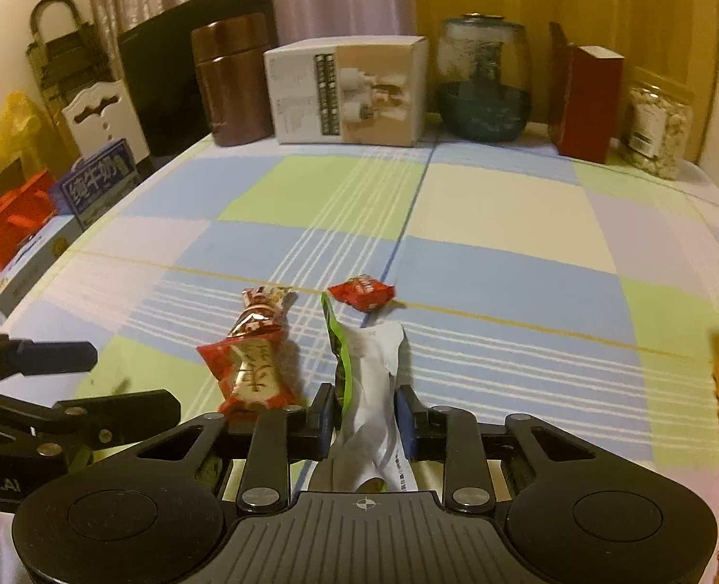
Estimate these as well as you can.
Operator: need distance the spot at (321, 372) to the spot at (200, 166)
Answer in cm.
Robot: Close to 37.6 cm.
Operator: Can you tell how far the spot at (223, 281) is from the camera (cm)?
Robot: The camera is 25.0 cm from the spot at (223, 281).
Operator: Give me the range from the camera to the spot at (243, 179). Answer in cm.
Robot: Close to 37.8 cm.
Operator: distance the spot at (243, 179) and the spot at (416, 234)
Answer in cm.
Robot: Straight line: 22.1 cm.
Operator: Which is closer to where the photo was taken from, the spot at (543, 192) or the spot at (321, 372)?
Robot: The closer one is the spot at (321, 372).
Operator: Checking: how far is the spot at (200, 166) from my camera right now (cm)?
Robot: Looks like 43.1 cm.
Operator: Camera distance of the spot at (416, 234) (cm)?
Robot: Estimated at 27.1 cm.
